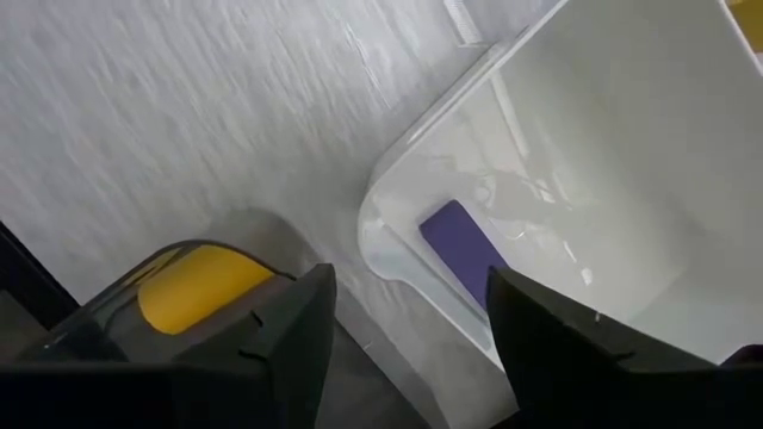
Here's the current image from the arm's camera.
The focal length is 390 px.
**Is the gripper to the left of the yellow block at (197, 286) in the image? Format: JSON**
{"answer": false}

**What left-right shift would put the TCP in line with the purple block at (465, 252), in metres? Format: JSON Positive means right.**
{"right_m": 0.033}

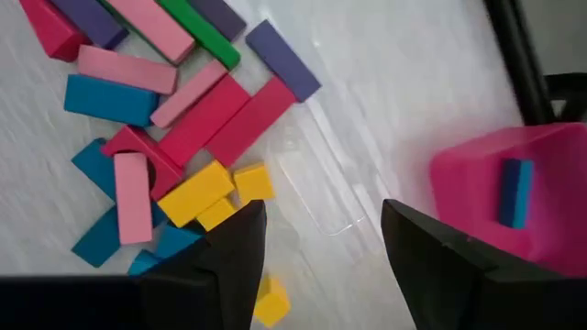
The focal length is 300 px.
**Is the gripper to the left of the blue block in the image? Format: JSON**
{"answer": true}

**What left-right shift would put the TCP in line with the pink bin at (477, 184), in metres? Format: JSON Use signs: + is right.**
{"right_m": 0.198}

